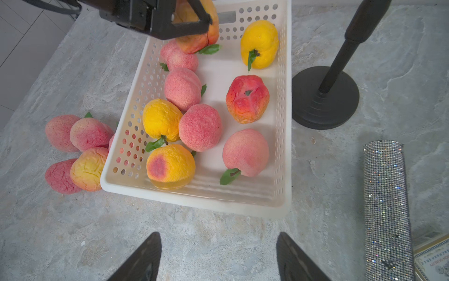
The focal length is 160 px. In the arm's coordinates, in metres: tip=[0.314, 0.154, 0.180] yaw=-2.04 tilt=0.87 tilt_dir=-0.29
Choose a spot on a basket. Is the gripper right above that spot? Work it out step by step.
Basket: pixel (194, 201)
Where the gripper would land: (240, 225)
Gap right in the picture ≈ -0.046 m
Gap up in the picture ≈ 0.027 m
Picture right, in the arm's axes = (cos(yaw), sin(yaw)) = (cos(-2.04), sin(-2.04)) = (-0.452, -0.892)
Picture up, in the arm's axes = (-sin(yaw), cos(yaw)) = (0.892, -0.452)
Move = gap right × picture right + gap up × picture up = -0.046 × (-0.452, -0.892) + 0.027 × (0.892, -0.452) = (0.045, 0.029) m
Target = tip + move = (0.314, 0.154) + (0.045, 0.029) = (0.359, 0.183) m
Length of the move = √(0.045² + 0.029²) = 0.054 m
Lined up (within 0.02 m)? 0.054 ≥ 0.02, so no
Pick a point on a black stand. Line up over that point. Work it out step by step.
Black stand: pixel (326, 97)
Where the gripper would land: (240, 225)
Gap right in the picture ≈ 0.152 m
Gap up in the picture ≈ 0.186 m
Picture right, in the arm's axes = (cos(yaw), sin(yaw)) = (cos(-2.04), sin(-2.04)) = (-0.452, -0.892)
Picture up, in the arm's axes = (-sin(yaw), cos(yaw)) = (0.892, -0.452)
Move = gap right × picture right + gap up × picture up = 0.152 × (-0.452, -0.892) + 0.186 × (0.892, -0.452) = (0.097, -0.220) m
Target = tip + move = (0.314, 0.154) + (0.097, -0.220) = (0.411, -0.066) m
Length of the move = √(0.097² + (-0.220)²) = 0.240 m
Lined up to begin with (within 0.02 m)? 0.240 ≥ 0.02, so no
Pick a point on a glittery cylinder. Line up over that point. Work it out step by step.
Glittery cylinder: pixel (386, 206)
Where the gripper would land: (240, 225)
Gap right in the picture ≈ 0.179 m
Gap up in the picture ≈ 0.026 m
Picture right, in the arm's axes = (cos(yaw), sin(yaw)) = (cos(-2.04), sin(-2.04)) = (-0.452, -0.892)
Picture up, in the arm's axes = (-sin(yaw), cos(yaw)) = (0.892, -0.452)
Move = gap right × picture right + gap up × picture up = 0.179 × (-0.452, -0.892) + 0.026 × (0.892, -0.452) = (-0.058, -0.171) m
Target = tip + move = (0.314, 0.154) + (-0.058, -0.171) = (0.256, -0.017) m
Length of the move = √((-0.058)² + (-0.171)²) = 0.181 m
Lined up to begin with (within 0.02 m)? 0.181 ≥ 0.02, so no
